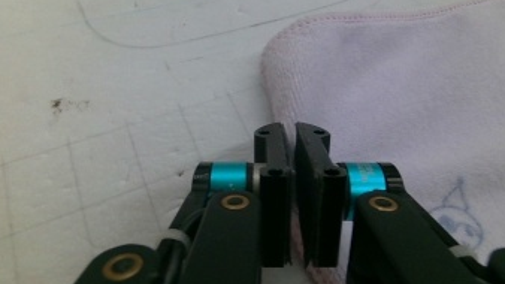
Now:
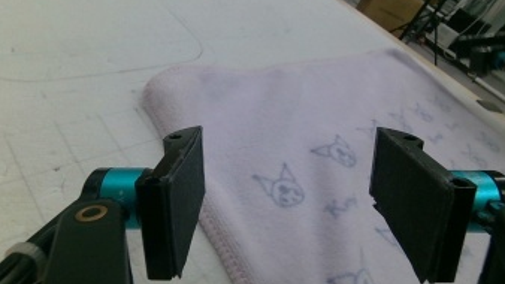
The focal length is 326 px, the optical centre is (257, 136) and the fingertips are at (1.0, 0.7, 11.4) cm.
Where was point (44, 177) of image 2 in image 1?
[166, 184]
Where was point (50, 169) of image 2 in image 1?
[173, 174]
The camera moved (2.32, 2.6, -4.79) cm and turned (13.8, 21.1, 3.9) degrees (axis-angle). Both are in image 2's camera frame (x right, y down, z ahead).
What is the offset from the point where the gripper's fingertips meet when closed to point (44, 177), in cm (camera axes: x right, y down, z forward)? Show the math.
Same point in image 1: (166, 184)
Lens distortion: small
Without the rotation = (166, 184) rotated by (-13.8, -21.1, -3.9) degrees = (7, 303)
Parallax in y = 303 - 177 = 126 px
Pixels from centre = 303 - 136 = 167 px
Depth = (focal length * move down - pixels from centre * move ahead) / parallax = (326 * 2.6 - 167 * (-4.79)) / 126 = (847.6 - (-799.93)) / 126 = 1647.53 / 126 = 13.1 cm
Right of the camera ≈ -8.7 cm
Down from the camera ≈ 1.7 cm
Offset = (right, down, depth) - fingertips = (-8.7, 1.7, 13.1) - (1.0, 0.7, 11.4) = (-9.7, 1.0, 1.7) cm
Would the fingertips close on that exact spot? no
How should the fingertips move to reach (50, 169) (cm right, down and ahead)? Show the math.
Same point in image 1: (173, 174)
Lens distortion: small
Without the rotation = (173, 174) rotated by (-13.8, -21.1, -3.9) degrees = (18, 287)
Parallax in y = 287 - 169 = 118 px
Pixels from centre = 287 - 136 = 151 px
Depth = (focal length * move down - pixels from centre * move ahead) / parallax = (326 * 2.6 - 151 * (-4.79)) / 118 = (847.6 - (-723.29)) / 118 = 1570.89 / 118 = 13.3 cm
Right of the camera ≈ -8.6 cm
Down from the camera ≈ 1.4 cm
Offset = (right, down, depth) - fingertips = (-8.6, 1.4, 13.3) - (1.0, 0.7, 11.4) = (-9.6, 0.7, 1.9) cm
Would the fingertips close on that exact spot? no
